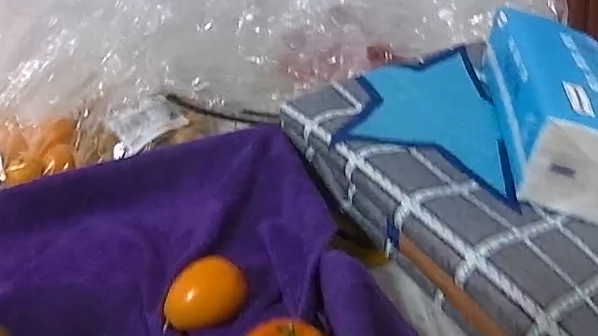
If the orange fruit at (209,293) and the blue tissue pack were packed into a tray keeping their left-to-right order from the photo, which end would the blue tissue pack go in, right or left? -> right
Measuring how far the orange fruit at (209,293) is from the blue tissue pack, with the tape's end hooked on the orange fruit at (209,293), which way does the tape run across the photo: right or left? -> right
